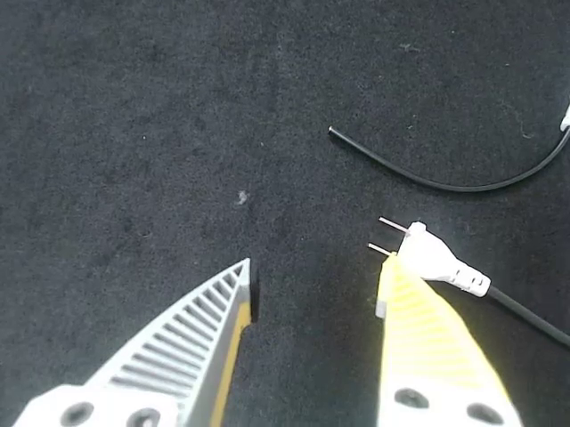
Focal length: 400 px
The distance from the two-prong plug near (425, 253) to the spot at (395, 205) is 27 mm.
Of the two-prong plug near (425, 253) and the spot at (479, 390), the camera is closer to the spot at (479, 390).
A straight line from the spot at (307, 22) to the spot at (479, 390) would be 185 mm long.
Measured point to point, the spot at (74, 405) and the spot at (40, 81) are 180 mm apart.
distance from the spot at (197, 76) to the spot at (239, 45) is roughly 26 mm
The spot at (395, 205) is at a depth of 184 mm.
